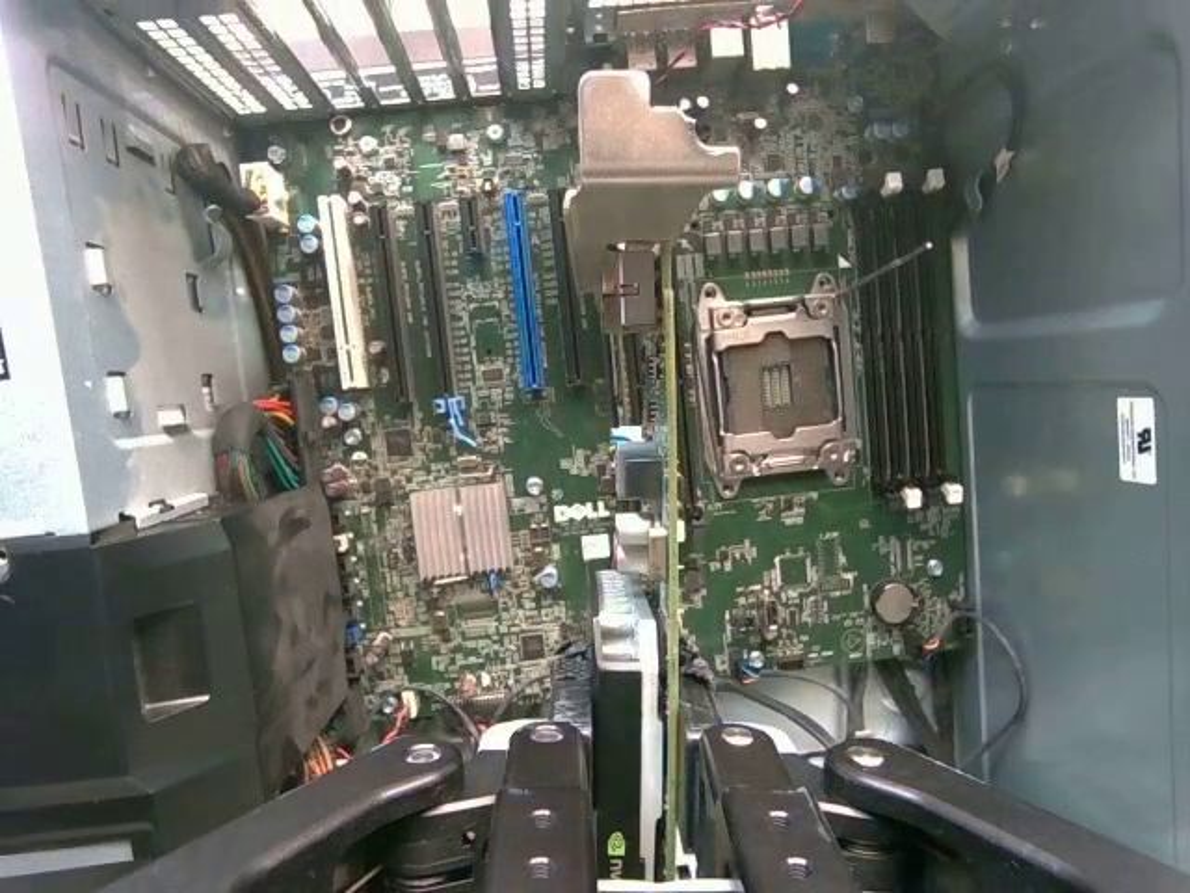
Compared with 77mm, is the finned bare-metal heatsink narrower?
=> yes
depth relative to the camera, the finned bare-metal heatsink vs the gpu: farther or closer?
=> farther
